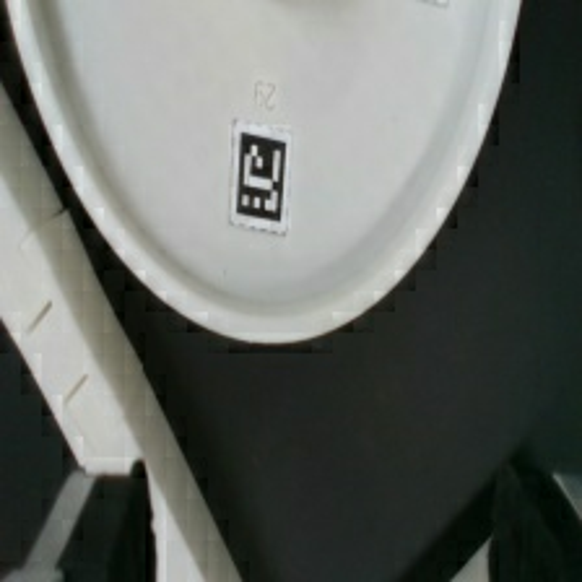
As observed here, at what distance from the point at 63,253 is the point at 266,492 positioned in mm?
108

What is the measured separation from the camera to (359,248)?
18.6 centimetres

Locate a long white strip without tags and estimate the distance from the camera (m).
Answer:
(79, 339), 0.159 m

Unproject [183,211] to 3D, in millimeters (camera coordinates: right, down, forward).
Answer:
(-48, -18, 176)

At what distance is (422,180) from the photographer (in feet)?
0.608

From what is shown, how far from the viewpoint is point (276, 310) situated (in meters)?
0.183

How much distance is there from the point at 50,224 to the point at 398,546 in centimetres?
18.3

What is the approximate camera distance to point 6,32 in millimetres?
166

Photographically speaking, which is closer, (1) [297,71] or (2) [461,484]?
(1) [297,71]

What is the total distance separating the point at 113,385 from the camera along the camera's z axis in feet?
0.541

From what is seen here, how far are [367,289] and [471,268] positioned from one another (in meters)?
0.057

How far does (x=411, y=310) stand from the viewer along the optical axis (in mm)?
196

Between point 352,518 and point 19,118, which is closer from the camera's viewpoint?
point 19,118

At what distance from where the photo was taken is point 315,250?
7.31 inches

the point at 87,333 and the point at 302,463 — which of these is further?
the point at 302,463

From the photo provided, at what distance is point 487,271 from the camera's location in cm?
19.7

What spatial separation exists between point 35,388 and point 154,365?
5.2 centimetres

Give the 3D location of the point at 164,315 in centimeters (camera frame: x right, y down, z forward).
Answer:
(-5.9, 0.7, 18.6)
